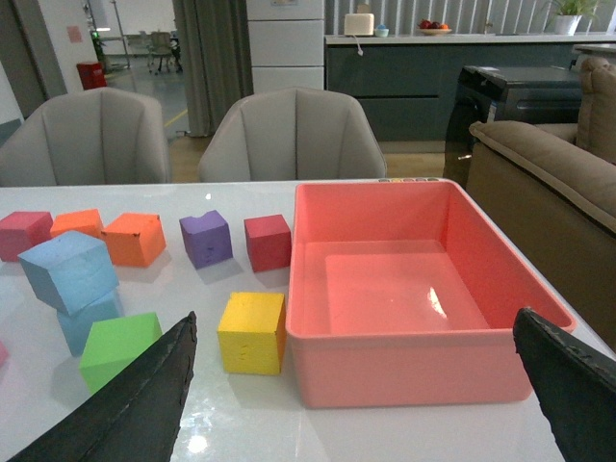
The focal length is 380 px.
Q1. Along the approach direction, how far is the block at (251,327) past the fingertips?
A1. approximately 208 mm

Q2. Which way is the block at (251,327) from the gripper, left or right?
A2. left

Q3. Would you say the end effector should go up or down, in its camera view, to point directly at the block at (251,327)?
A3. down

